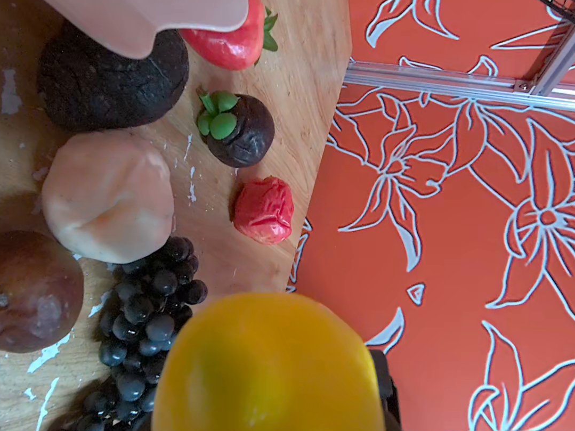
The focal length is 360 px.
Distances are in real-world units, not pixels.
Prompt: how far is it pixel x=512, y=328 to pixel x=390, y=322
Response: 21.3 centimetres.

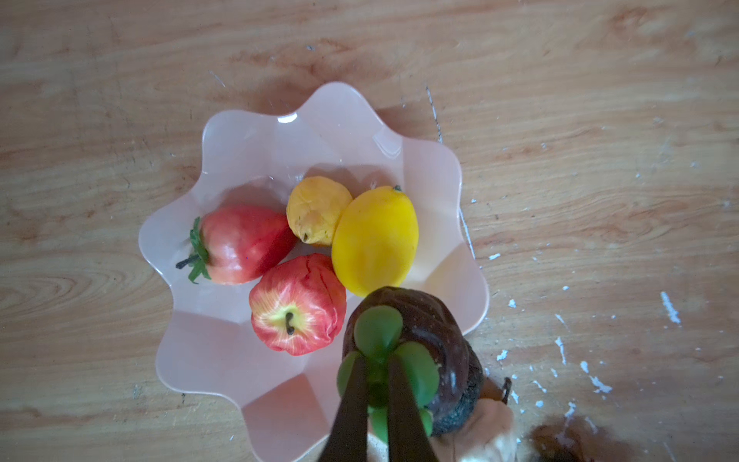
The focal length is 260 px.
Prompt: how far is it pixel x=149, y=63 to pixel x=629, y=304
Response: 52.8 centimetres.

